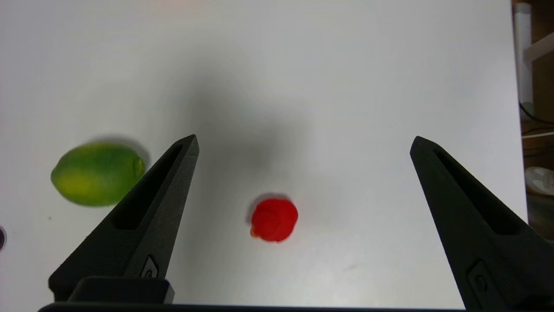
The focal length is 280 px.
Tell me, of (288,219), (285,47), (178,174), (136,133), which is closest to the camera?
(178,174)

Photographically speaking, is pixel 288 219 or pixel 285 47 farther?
pixel 285 47

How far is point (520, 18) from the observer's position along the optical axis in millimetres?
1075

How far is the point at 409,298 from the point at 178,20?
1.426 feet

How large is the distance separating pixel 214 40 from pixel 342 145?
209 mm

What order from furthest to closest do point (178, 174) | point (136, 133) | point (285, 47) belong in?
point (285, 47), point (136, 133), point (178, 174)

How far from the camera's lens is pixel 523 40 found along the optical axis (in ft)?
3.459

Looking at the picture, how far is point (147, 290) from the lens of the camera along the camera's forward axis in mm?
60

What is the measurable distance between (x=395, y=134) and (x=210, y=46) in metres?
0.257

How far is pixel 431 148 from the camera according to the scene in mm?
115

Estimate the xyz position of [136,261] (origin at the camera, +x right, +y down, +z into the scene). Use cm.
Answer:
(-3.6, 2.6, 7.1)

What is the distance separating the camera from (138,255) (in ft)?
0.240

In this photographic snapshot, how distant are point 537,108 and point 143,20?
1.264 m

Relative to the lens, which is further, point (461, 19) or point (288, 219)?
point (461, 19)

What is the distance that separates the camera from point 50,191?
311 millimetres

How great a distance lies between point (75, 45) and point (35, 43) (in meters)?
0.048

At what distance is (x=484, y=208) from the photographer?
0.088 meters

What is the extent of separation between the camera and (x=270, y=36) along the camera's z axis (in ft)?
1.195

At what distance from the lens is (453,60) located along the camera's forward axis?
371mm

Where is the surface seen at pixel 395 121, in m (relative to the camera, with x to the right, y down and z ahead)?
(0.144, -0.047, 0.349)

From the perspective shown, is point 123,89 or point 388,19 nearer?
point 123,89

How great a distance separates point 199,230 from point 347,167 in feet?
0.603

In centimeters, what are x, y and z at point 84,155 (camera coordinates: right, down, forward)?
(-18.3, -0.4, 26.3)
